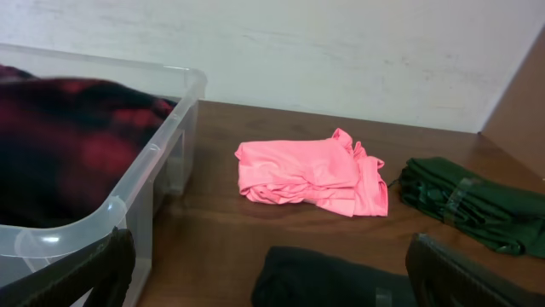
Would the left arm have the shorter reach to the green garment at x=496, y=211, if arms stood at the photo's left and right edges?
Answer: no
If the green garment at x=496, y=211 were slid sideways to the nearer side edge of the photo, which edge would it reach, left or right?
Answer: right
